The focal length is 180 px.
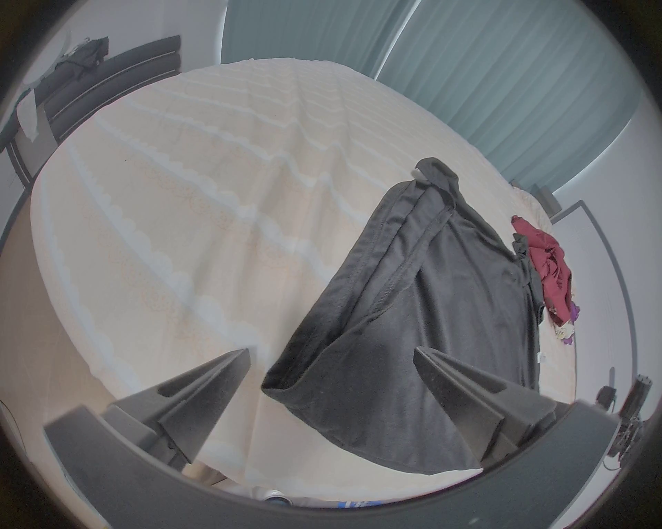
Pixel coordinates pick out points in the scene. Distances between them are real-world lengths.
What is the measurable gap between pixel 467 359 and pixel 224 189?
290mm

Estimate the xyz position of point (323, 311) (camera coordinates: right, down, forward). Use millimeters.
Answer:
(-4, 32, 119)

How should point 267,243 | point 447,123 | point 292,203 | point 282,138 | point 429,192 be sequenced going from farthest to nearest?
point 447,123
point 429,192
point 282,138
point 292,203
point 267,243

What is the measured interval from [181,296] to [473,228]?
0.381m

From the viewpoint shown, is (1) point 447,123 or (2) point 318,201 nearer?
(2) point 318,201

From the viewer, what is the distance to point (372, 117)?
1.101 feet

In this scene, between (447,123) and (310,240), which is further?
(447,123)

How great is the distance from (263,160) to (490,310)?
339mm

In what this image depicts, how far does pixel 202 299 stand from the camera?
0.331 ft

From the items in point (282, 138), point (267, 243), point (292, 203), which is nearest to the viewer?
point (267, 243)

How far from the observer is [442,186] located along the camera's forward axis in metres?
0.243

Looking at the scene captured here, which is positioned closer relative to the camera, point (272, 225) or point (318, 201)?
point (272, 225)

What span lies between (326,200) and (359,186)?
0.062 metres

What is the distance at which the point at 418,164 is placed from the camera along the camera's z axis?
0.795 feet

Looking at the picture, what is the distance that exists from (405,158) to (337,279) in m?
0.286

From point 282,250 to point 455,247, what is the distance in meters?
0.216

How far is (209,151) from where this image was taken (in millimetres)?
152

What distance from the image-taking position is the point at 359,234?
0.538 feet

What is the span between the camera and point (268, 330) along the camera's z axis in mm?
107

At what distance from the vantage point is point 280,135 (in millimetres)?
196

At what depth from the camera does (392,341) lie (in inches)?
4.88

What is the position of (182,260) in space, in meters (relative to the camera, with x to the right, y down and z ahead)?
(-0.104, -0.002, 0.105)

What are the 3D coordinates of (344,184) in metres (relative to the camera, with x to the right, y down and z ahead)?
(0.017, -0.090, 0.191)
